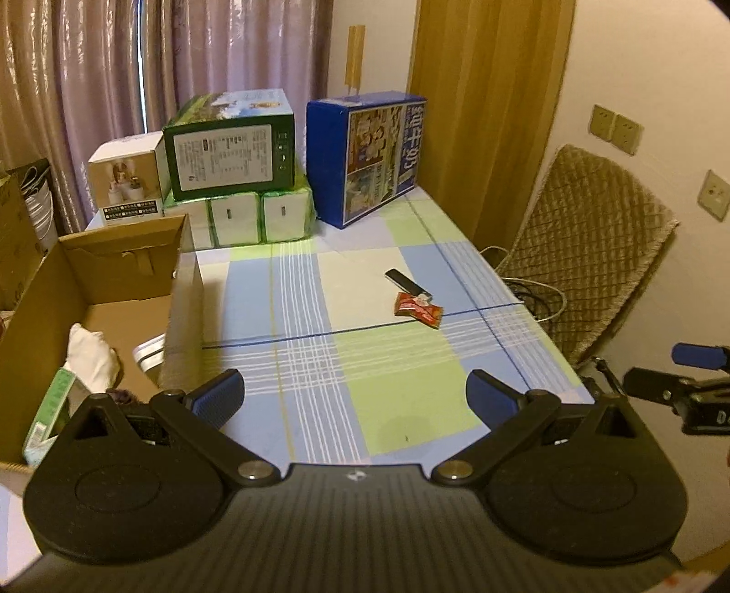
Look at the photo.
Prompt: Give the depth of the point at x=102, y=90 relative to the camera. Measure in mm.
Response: 988 mm.

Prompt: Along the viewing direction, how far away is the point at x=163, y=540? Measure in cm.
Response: 3.6 cm.

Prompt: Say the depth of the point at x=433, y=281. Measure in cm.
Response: 53.7 cm.

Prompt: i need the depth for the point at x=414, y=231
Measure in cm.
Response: 64.8 cm.

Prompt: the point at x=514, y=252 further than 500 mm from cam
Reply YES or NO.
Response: YES.

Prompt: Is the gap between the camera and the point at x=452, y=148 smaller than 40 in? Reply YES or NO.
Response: YES.

